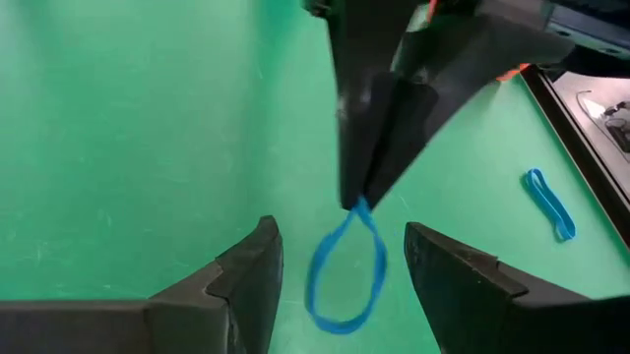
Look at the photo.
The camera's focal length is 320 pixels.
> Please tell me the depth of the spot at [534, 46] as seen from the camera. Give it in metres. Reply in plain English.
In camera coordinates, the spot at [534, 46] has a depth of 0.086 m.
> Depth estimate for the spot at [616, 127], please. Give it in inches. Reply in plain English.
The spot at [616, 127] appears at a camera distance of 90.6 in.
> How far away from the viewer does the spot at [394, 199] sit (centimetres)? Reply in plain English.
The z-distance from the camera to the spot at [394, 199] is 27.4 cm.
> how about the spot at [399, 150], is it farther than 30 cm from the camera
nope
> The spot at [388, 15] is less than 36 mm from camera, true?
nope
